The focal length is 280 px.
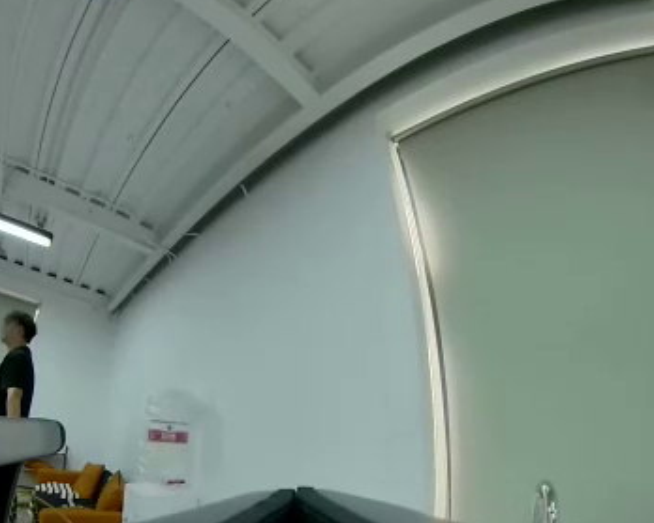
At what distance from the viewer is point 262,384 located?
105.2cm

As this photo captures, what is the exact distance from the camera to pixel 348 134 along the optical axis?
1540 mm

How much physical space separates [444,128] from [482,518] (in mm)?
1551

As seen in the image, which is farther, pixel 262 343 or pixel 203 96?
pixel 203 96

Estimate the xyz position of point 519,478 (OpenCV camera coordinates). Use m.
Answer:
(0.546, 0.533, 0.544)

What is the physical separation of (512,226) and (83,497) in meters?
3.470

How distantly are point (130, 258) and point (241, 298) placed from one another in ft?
7.219

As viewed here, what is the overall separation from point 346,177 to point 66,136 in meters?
1.979

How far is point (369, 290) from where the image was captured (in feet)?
3.181

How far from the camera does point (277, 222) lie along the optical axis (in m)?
1.554

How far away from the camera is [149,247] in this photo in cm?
240.7

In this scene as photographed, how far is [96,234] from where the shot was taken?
242.1 centimetres

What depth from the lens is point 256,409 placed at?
1.004 metres

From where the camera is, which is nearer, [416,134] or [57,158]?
[416,134]

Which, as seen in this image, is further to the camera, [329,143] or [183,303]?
[183,303]

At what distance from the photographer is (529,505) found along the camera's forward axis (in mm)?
490

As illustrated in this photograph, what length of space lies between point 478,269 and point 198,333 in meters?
1.513

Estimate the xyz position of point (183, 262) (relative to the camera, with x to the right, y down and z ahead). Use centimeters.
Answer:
(-122.1, -3.8, 229.4)

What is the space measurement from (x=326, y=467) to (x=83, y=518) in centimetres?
169.8

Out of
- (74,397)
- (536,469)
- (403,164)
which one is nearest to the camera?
(536,469)

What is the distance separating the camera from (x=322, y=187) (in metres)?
1.446

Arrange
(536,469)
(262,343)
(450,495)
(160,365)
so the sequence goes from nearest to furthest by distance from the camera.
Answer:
(536,469)
(450,495)
(262,343)
(160,365)

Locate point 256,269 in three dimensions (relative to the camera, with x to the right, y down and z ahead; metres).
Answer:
(-0.367, 0.036, 1.477)
